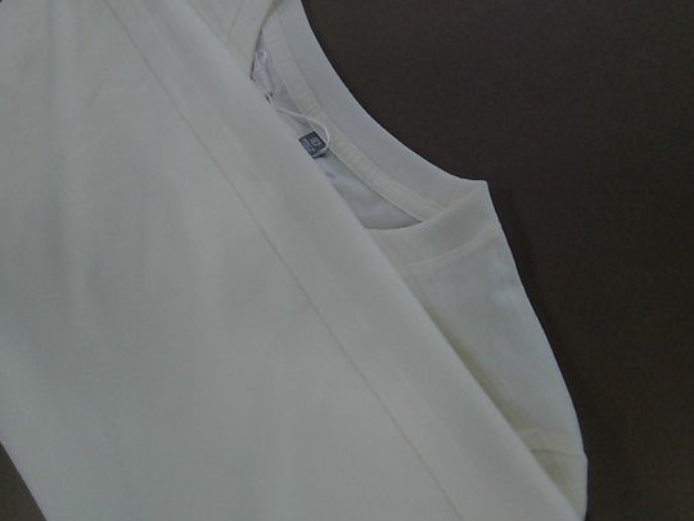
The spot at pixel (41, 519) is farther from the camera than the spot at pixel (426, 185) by 3.0 inches.
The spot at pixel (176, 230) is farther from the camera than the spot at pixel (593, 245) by 2.7 inches.
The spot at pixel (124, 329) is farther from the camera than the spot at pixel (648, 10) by 3.3 inches.
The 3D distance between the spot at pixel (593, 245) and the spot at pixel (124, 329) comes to 10.5 inches.
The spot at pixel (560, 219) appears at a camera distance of 11.2 inches.
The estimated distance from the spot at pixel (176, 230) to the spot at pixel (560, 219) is 8.3 inches.
